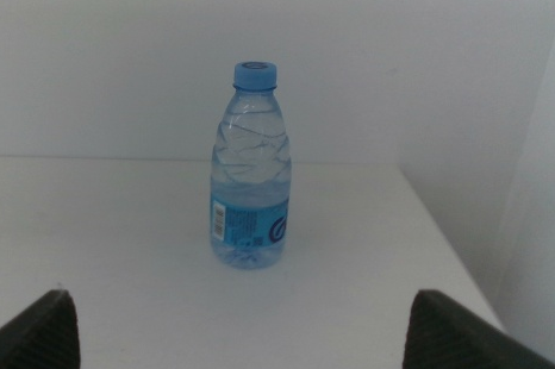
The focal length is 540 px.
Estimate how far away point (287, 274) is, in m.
0.446
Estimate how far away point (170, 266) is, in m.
0.448
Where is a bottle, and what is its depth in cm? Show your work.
Pixel: (250, 152)
Endpoints: (248, 268), (254, 62)
Size in the image = √((254 - 248)² + (268 - 62)²) = 206 px
True size ≈ 16.6 cm
Distance = focal length × true size / size in the image = 540 × 16.6 / 206 = 43.5 cm
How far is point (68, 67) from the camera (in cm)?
60.6
